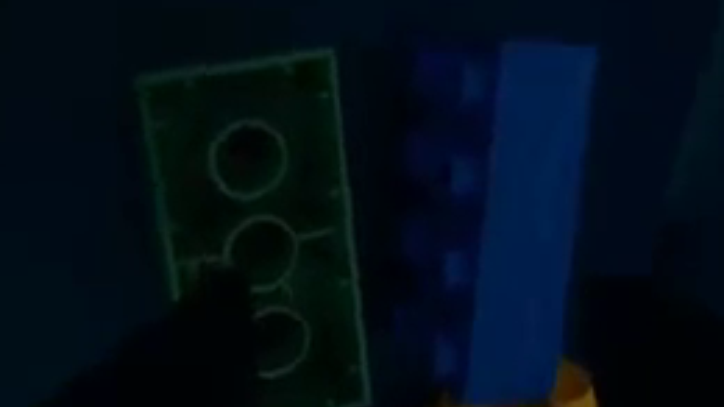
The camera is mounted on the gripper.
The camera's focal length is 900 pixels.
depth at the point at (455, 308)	159 millimeters
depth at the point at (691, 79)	203 millimeters
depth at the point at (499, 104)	147 millimeters
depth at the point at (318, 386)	162 millimeters
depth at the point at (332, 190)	152 millimeters
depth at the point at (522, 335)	159 millimeters
